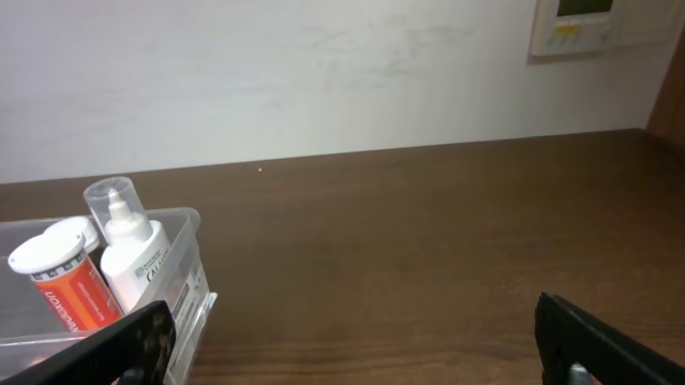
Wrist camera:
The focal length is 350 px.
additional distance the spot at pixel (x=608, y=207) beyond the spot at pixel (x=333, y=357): 15.0 centimeters.
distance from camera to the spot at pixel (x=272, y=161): 61.6 centimeters.
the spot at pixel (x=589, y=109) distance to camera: 60.7 centimeters.
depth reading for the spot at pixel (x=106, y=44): 52.5 centimeters.
